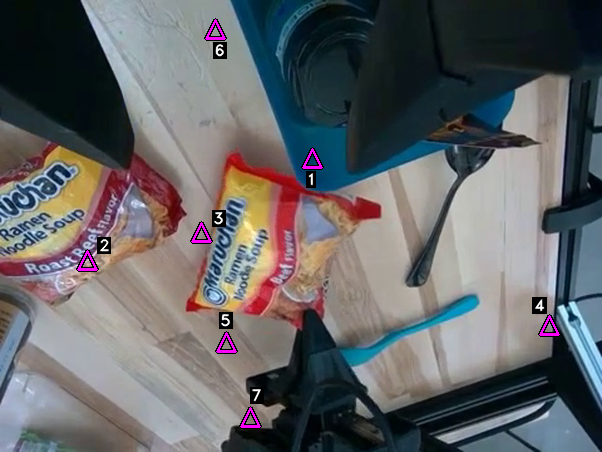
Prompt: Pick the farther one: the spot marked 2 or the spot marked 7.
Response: the spot marked 7

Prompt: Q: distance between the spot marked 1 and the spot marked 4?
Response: 41.8 cm

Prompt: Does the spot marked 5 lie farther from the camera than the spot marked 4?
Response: nope

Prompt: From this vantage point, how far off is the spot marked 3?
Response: 32.4 cm

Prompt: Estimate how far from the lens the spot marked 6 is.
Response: 23.7 cm

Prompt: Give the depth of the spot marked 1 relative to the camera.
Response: 24.3 cm

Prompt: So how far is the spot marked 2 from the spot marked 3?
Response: 9.0 cm

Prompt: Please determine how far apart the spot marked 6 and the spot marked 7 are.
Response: 45.1 cm

